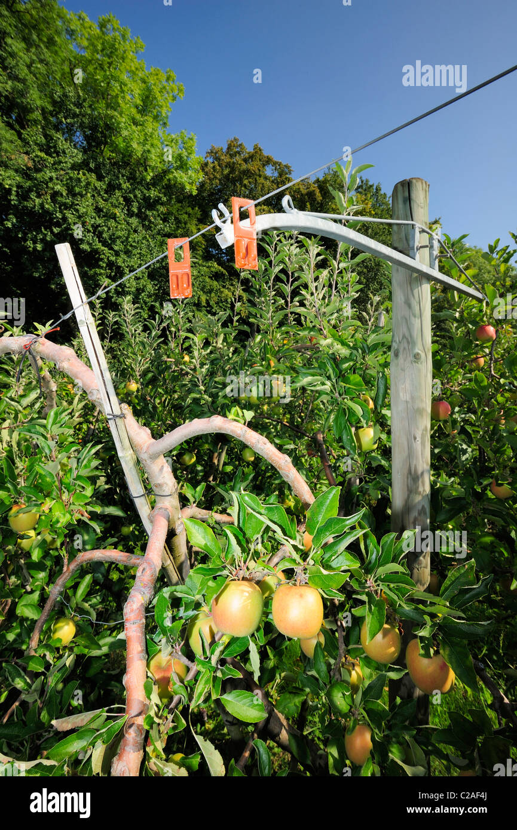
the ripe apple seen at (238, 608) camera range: 70.0cm
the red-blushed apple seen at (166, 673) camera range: 83.0cm
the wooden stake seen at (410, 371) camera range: 95.3cm
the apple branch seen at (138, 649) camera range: 63.2cm
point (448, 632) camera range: 75.1cm
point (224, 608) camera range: 70.0cm
